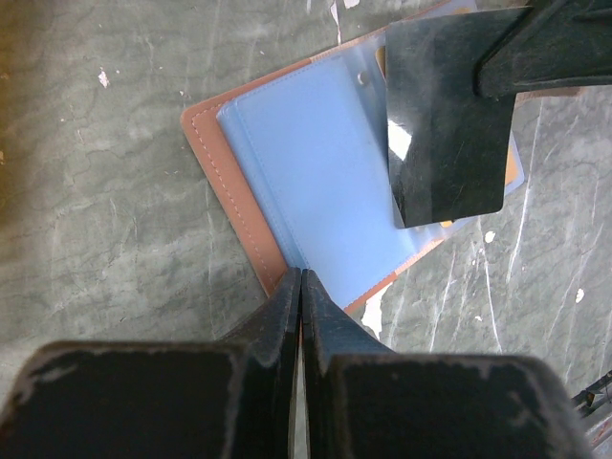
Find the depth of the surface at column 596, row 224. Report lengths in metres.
Roughly 0.260 m from the viewpoint.

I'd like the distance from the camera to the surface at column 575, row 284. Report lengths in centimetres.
It's about 25.4 cm away.

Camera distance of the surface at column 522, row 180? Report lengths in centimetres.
The camera is 19.4 cm from the surface at column 522, row 180.

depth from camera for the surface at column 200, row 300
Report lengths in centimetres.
It's 14.0 cm away.

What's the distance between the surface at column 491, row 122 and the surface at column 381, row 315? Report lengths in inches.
3.8 in

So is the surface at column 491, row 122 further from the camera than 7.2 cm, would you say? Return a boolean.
True

